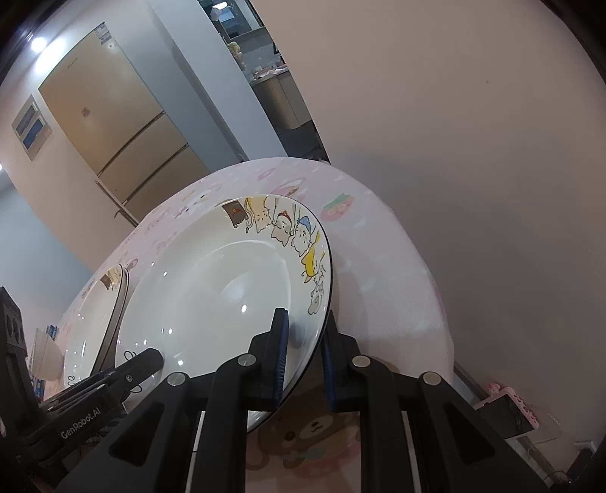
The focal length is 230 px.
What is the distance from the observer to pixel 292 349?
0.12 metres

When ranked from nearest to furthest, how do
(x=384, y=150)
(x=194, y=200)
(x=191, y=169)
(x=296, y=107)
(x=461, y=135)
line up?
(x=461, y=135)
(x=384, y=150)
(x=194, y=200)
(x=191, y=169)
(x=296, y=107)

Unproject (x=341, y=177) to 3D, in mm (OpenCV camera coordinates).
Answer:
(39, -79, 224)

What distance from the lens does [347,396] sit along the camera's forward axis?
65mm

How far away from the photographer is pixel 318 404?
10.3 centimetres

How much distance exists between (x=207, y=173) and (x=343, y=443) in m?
1.39

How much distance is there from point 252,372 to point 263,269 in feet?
0.35

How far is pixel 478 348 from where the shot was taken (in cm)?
36.7

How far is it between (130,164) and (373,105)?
126.8cm

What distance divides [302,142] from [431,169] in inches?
71.08

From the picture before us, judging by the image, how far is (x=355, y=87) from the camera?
0.845 feet

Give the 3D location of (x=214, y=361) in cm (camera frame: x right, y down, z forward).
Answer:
(-6.1, 7.3, 14.1)

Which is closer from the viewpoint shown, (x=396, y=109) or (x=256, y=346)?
(x=256, y=346)

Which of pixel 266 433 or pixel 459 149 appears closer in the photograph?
pixel 266 433

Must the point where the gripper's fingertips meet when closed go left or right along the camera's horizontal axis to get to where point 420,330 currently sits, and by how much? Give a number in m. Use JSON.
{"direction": "right", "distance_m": 0.061}

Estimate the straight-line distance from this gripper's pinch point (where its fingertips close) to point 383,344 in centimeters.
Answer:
4.6

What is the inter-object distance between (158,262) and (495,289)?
433mm

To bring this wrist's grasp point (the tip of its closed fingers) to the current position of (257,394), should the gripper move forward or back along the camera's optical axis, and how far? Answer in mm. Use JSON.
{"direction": "back", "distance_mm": 64}

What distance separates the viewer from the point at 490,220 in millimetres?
206

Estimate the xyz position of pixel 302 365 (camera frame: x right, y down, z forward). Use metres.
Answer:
(0.000, 0.047, 0.093)

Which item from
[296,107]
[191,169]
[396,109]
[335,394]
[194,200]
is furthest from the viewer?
[296,107]

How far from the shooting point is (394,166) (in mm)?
317

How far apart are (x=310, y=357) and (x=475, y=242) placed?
0.29 m

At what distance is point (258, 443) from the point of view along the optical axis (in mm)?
97

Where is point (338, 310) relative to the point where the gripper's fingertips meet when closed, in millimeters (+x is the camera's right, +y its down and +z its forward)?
(20, -4, 6)

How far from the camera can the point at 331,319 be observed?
4.12 inches
